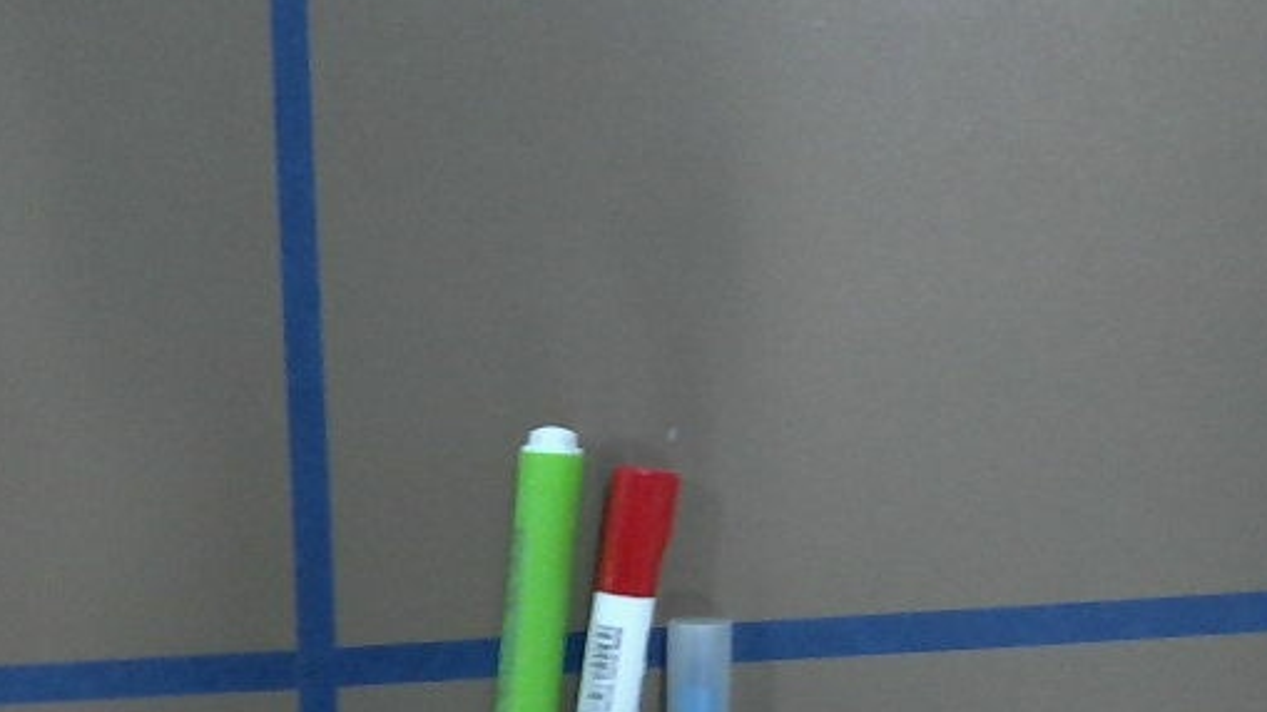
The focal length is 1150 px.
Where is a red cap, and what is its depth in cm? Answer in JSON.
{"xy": [643, 496], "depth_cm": 28.1}
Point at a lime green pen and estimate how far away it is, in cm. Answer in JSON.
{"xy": [548, 459], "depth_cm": 28.2}
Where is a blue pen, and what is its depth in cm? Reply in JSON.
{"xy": [698, 641], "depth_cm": 28.0}
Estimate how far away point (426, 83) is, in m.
0.30
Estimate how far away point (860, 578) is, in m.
0.29
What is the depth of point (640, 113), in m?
0.30
